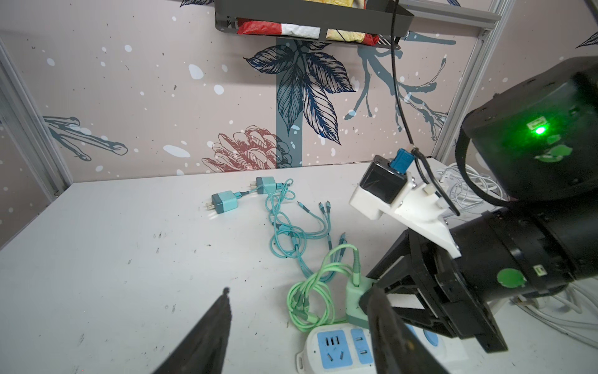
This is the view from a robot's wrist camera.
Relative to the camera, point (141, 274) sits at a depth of 0.327 meters.
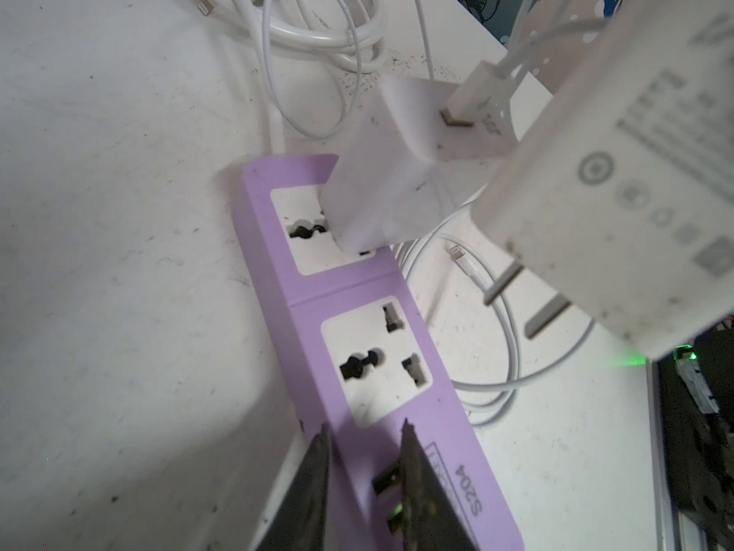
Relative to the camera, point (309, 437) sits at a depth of 0.111 meters.
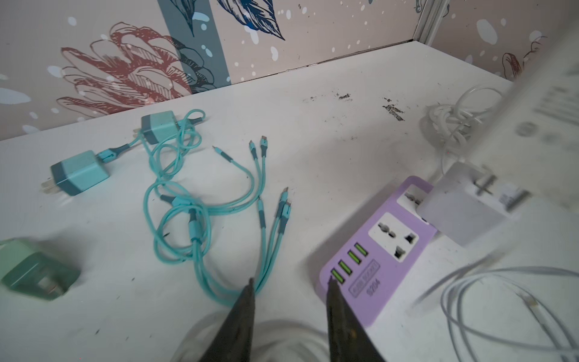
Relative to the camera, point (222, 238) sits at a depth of 0.219 meters.
